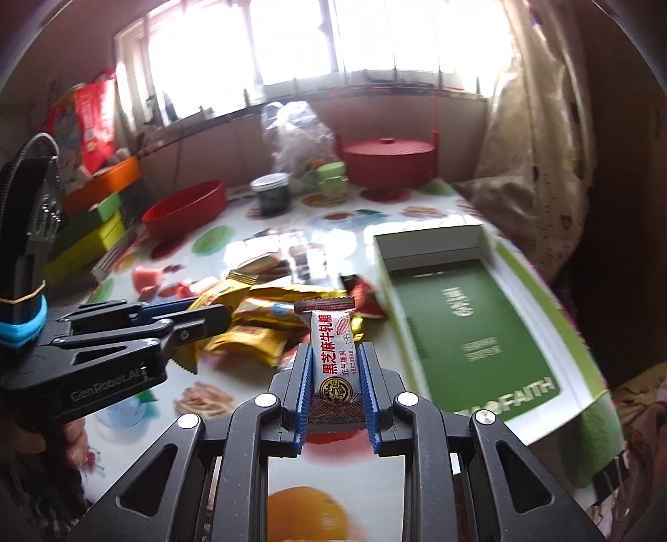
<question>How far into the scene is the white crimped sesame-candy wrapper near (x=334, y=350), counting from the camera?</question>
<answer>12 centimeters, roughly.</answer>
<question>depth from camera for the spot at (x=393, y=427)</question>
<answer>7 centimeters or so.</answer>
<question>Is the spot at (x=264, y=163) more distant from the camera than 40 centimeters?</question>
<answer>Yes</answer>
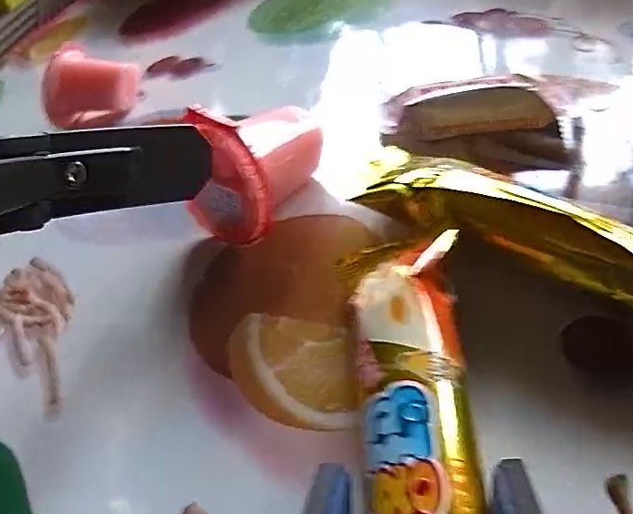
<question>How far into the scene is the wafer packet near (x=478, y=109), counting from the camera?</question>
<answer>19 centimeters, roughly.</answer>
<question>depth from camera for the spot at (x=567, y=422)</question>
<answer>12 centimeters or so.</answer>
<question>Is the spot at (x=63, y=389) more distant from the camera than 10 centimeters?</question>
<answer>Yes</answer>
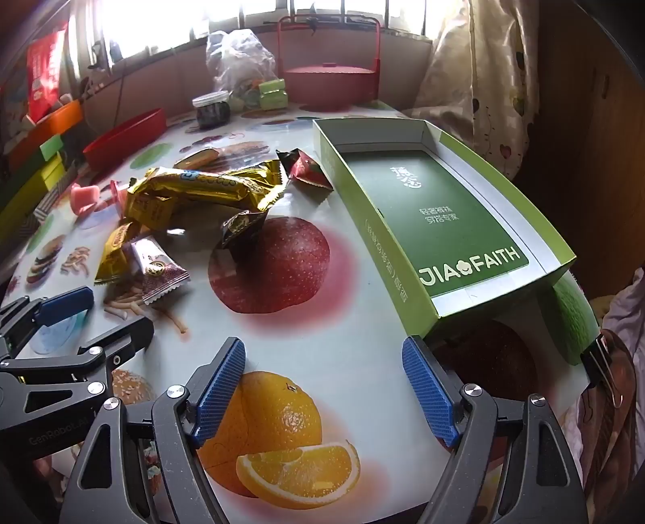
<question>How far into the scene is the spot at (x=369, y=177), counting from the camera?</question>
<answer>22 centimeters, roughly.</answer>
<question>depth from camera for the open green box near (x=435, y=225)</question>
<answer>17 centimeters or so.</answer>
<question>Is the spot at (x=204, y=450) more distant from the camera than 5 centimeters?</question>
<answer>Yes</answer>
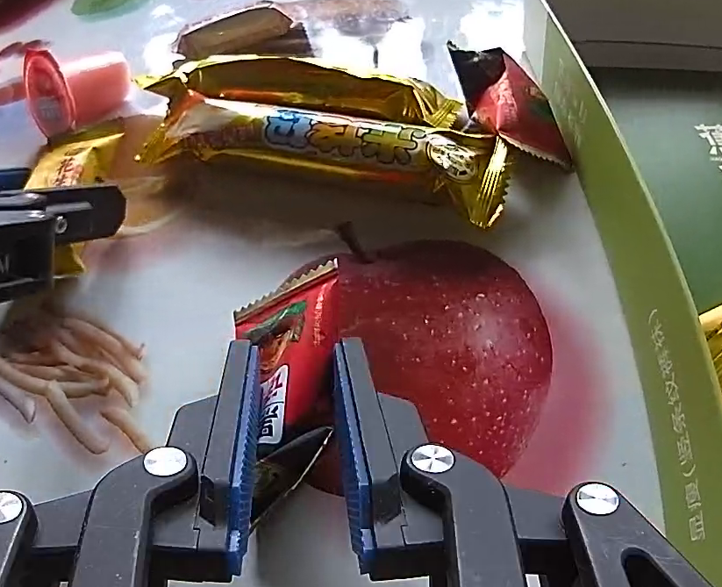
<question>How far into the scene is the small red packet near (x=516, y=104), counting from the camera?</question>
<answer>17 centimeters, roughly.</answer>
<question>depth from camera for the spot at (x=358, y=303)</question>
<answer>16 centimeters or so.</answer>
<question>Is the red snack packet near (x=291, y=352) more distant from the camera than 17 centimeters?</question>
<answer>No</answer>
